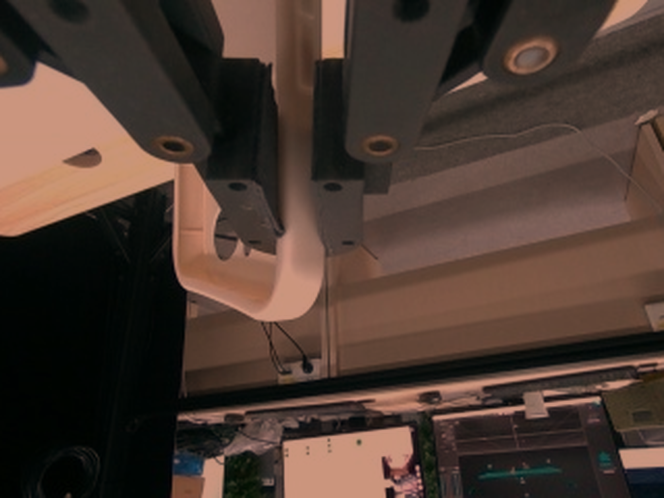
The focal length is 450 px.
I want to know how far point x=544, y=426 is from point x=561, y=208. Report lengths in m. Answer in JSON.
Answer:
{"answer_m": 0.99}
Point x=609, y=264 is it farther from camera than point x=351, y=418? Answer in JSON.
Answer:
{"answer": false}
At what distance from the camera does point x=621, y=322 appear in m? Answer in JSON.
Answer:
{"answer_m": 1.35}
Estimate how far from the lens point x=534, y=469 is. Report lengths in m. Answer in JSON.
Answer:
{"answer_m": 1.60}
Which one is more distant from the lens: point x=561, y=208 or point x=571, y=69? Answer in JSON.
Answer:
{"answer": "point x=561, y=208"}
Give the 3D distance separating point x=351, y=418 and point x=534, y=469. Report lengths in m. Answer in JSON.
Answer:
{"answer_m": 0.72}
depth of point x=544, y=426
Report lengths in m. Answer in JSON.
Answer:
{"answer_m": 1.65}
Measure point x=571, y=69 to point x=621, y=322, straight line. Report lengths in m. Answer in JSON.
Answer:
{"answer_m": 0.78}
